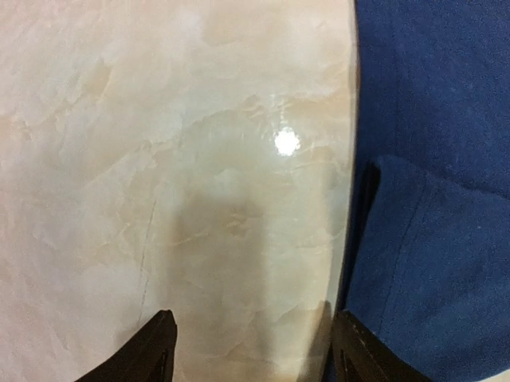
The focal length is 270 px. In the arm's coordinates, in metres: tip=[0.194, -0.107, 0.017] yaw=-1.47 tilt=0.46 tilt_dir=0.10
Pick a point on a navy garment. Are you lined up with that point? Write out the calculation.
Navy garment: pixel (431, 282)
Going straight down, the gripper lands at: (253, 311)
Gap right in the image ≈ 0.085 m
Gap up in the image ≈ 0.008 m
Image right, in the arm's axes = (cos(yaw), sin(yaw)) = (cos(-1.47), sin(-1.47)) = (0.101, -0.995)
Image up, in the arm's axes = (-sin(yaw), cos(yaw)) = (0.995, 0.101)
Move = gap right · image right + gap up · image up = 0.085 · (0.101, -0.995) + 0.008 · (0.995, 0.101) = (0.017, -0.084) m
Goal = tip + move = (0.194, -0.107) + (0.017, -0.084) = (0.211, -0.191) m
Distance to move = √(0.017² + (-0.084)²) = 0.086 m
Lined up (within 0.02 m)? 0.086 ≥ 0.02, so no
